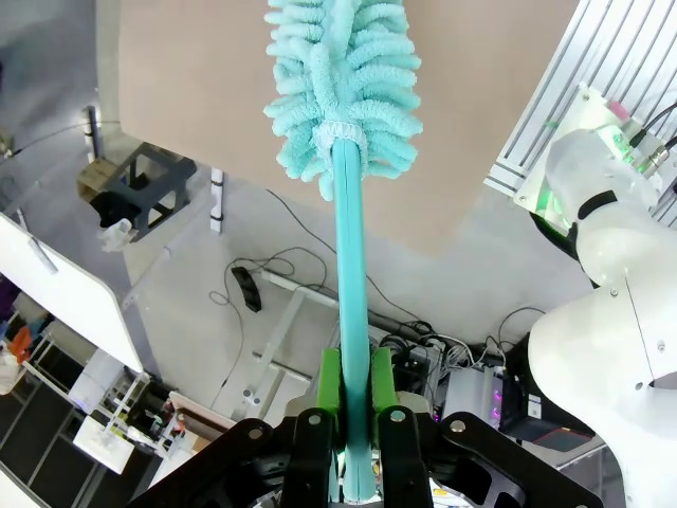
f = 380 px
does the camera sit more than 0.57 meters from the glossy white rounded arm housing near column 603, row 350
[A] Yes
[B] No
[B]

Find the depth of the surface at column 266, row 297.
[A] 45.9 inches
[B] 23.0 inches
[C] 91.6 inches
[C]

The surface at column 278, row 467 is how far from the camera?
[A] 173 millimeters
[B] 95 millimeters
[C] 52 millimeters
[B]

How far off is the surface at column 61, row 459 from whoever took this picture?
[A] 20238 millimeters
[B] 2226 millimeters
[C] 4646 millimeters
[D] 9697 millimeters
[C]

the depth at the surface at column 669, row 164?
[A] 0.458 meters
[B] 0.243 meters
[A]

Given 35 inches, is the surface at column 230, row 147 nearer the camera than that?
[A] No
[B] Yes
[B]

